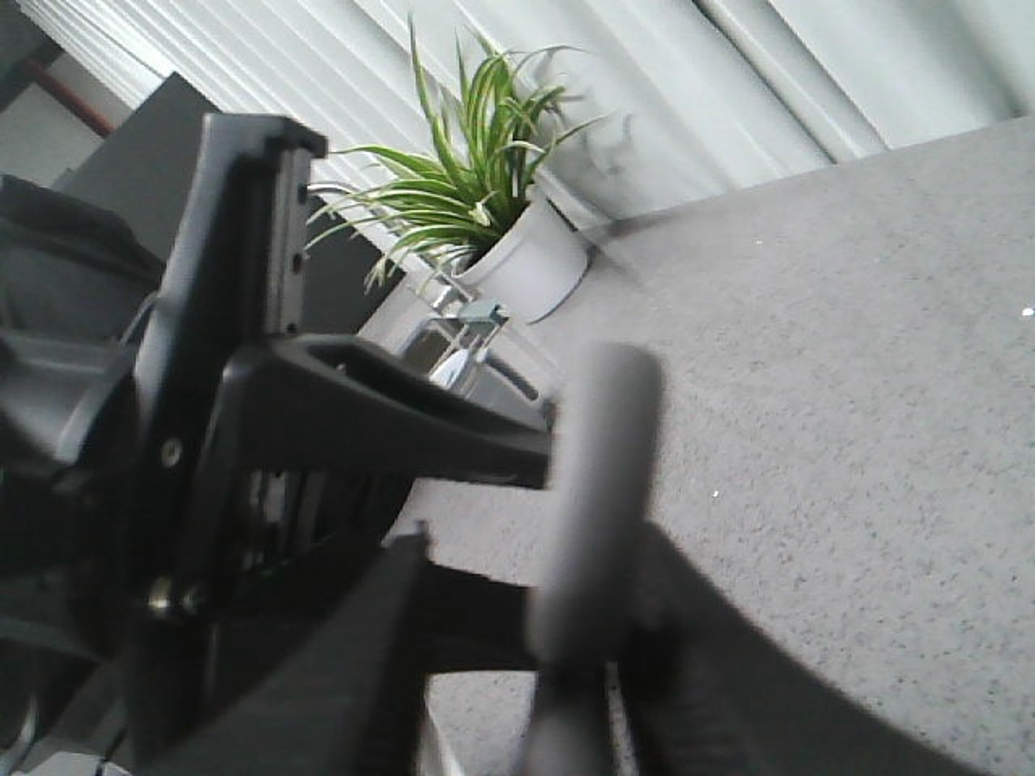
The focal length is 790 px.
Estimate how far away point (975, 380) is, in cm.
46.4
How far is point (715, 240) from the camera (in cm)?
88.7
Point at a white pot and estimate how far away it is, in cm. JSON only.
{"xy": [537, 265], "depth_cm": 109.3}
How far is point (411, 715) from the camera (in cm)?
9.2
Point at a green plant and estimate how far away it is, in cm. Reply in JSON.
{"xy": [450, 202], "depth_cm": 105.9}
